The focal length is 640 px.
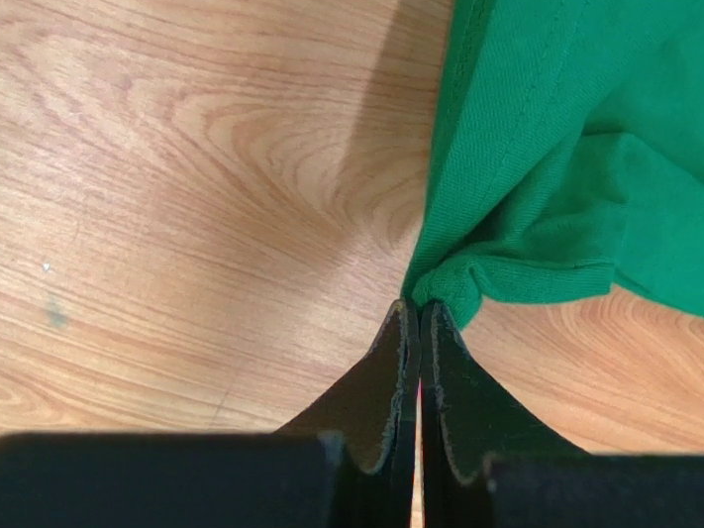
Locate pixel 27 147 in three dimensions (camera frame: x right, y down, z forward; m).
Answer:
(-0.076, -0.028, 0.159)

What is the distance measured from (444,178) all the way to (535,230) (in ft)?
0.13

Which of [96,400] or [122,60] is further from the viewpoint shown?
[96,400]

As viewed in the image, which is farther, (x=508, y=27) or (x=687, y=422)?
(x=687, y=422)

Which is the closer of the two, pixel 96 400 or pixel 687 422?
pixel 96 400

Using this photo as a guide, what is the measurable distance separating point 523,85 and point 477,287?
0.203ft

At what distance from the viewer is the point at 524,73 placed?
0.17 meters

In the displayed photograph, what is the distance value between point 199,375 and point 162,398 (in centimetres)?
1.2

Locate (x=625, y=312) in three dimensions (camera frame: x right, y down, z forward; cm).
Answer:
(9.4, 1.7, 21.2)

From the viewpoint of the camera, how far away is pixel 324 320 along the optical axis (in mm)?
190

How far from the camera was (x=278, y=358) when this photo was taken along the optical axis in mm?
190

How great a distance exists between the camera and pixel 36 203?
0.16 m

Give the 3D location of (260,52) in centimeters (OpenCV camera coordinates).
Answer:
(-2.2, -5.3, 16.2)

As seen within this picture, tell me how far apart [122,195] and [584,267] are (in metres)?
0.13

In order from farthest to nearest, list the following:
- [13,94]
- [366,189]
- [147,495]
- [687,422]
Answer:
[687,422] → [366,189] → [13,94] → [147,495]

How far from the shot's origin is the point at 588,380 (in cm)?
21.8

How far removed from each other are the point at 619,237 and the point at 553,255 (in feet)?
0.08

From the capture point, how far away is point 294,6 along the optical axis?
0.525 ft

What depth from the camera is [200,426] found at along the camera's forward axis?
0.631 feet

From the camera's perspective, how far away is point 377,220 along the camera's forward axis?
183mm

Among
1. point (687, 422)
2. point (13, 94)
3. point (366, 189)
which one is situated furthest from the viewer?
point (687, 422)

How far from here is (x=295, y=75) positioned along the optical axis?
165 millimetres

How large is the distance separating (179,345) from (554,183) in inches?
4.64
